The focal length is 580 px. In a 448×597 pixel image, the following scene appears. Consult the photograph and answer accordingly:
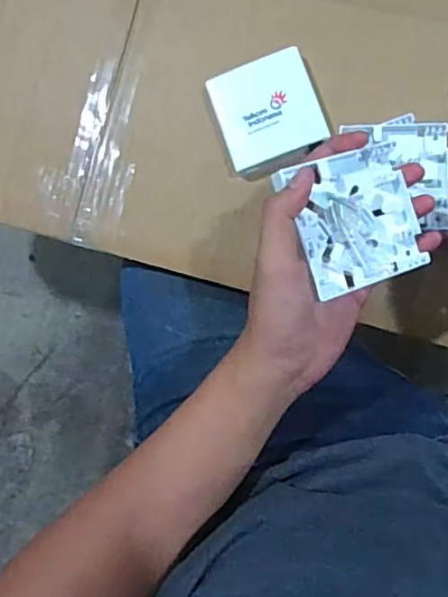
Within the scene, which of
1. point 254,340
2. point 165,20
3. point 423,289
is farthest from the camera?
point 165,20

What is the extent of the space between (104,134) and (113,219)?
0.08 m

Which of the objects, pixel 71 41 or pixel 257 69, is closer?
pixel 257 69

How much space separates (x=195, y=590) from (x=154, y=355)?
21.4cm

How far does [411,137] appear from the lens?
0.46 meters

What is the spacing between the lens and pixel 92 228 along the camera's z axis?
0.53 m

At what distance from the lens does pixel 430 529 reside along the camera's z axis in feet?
1.06

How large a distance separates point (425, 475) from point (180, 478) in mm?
146

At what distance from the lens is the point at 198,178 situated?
0.51 m

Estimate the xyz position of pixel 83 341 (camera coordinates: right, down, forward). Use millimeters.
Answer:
(-309, 90, 1331)

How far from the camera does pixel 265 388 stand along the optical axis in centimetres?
36.4

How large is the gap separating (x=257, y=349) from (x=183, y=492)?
97 millimetres

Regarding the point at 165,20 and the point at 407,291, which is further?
the point at 165,20

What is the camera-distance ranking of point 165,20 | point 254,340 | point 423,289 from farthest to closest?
point 165,20 → point 423,289 → point 254,340

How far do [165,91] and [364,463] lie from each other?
14.10 inches

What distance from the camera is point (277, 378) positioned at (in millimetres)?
363

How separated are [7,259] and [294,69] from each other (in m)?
1.05

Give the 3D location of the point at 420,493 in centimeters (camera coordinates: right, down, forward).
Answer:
(11.4, 11.1, 34.1)

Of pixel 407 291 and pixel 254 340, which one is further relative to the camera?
pixel 407 291

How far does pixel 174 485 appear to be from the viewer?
0.36 metres

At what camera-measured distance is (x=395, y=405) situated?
17.65 inches

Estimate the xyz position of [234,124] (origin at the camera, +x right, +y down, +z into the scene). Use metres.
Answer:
(0.010, -0.151, 0.485)

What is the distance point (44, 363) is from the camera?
1342 millimetres
